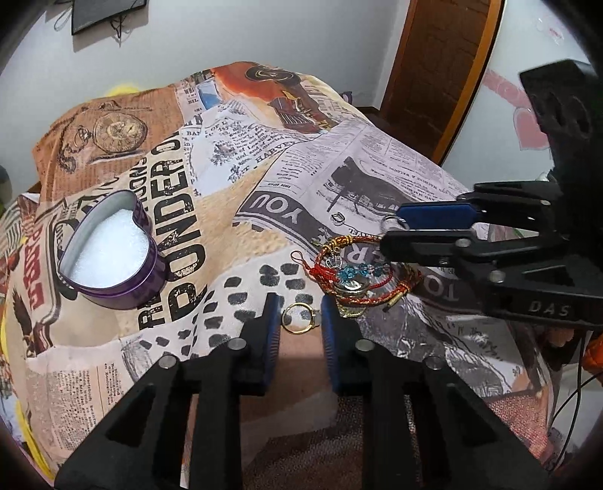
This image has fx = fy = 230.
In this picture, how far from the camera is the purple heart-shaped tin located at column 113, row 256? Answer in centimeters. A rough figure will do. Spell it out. Fourteen centimetres
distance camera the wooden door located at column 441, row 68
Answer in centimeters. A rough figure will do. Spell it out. One hundred thirteen centimetres
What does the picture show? Black gripper jaws are around a small gold ring on a newspaper-print cloth, with a purple heart-shaped tin and a pile of colorful bracelets nearby.
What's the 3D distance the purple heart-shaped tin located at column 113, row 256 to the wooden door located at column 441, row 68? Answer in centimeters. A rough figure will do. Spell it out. Two hundred six centimetres
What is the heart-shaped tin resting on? The heart-shaped tin is on a printed cloth.
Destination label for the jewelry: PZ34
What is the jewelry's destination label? PZ34
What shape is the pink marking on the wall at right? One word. Heart
